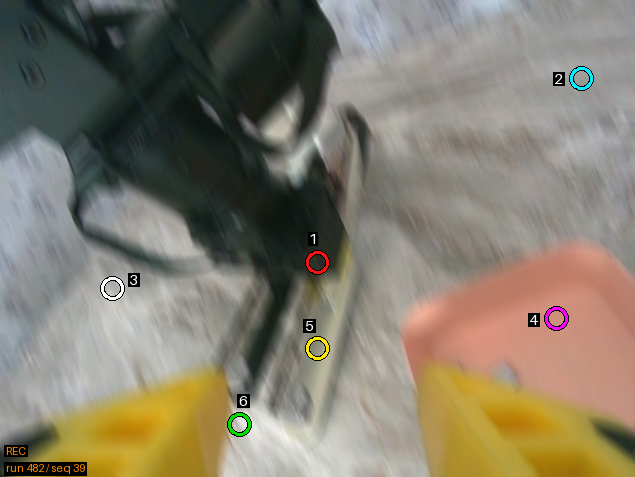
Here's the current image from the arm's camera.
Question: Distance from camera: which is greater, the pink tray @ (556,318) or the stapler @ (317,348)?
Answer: the stapler

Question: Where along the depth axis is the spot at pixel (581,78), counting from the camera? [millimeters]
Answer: 348 mm

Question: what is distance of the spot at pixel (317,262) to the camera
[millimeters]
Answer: 235 mm

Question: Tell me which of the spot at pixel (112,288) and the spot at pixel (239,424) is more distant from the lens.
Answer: the spot at pixel (112,288)

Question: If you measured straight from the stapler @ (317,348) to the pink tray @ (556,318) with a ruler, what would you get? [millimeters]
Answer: 171 mm

